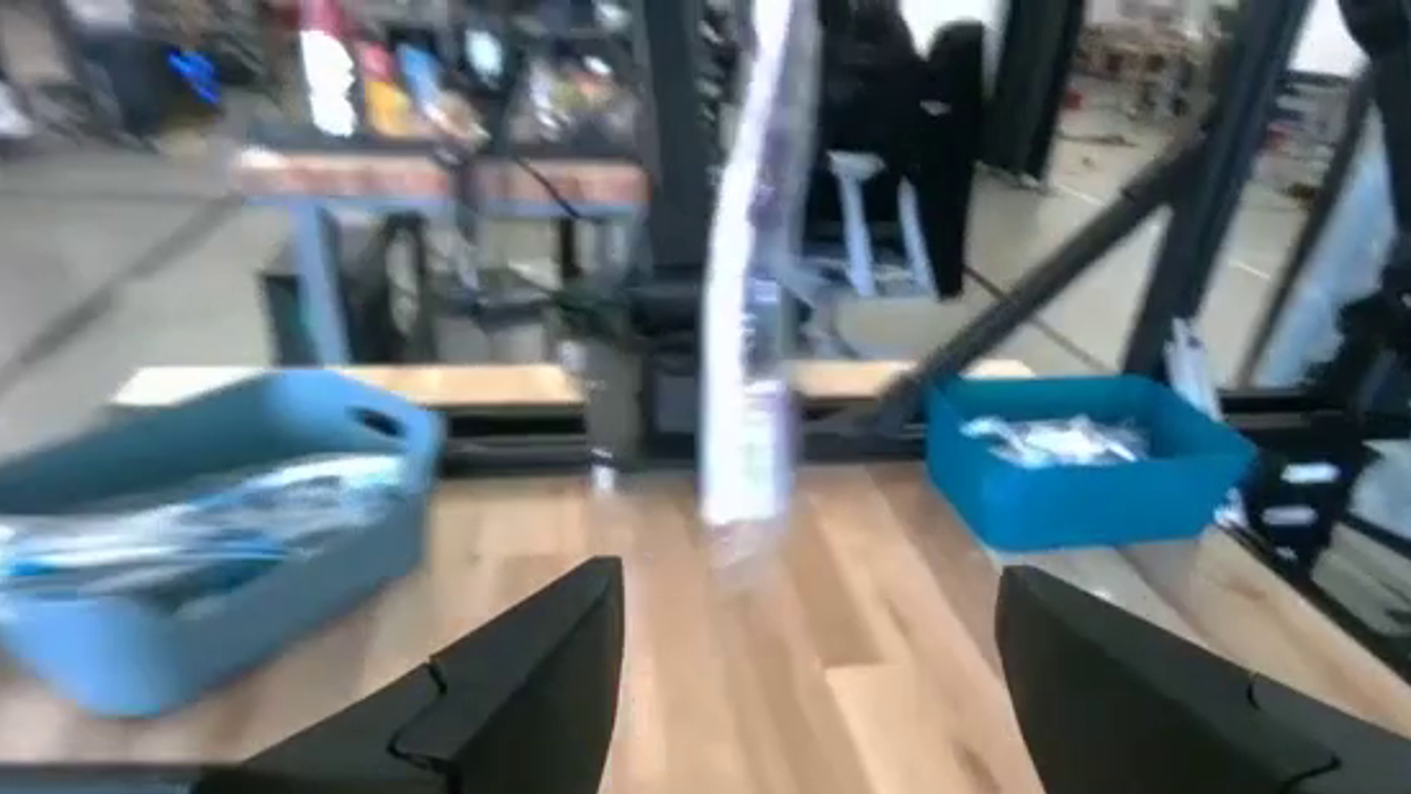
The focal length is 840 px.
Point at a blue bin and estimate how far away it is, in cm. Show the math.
Pixel: (1137, 502)
Opposite edges: (929, 467), (1252, 459)
Apparent span = √((1252 − 929)² + (467 − 459)²) = 323 px
True span ≈ 20.2 cm
Distance from the camera = focal length × true span ÷ apparent span = 840 × 20.2 ÷ 323 = 52.5 cm
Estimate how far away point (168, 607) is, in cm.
36.7
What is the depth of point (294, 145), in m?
1.518
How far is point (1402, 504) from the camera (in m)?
2.044
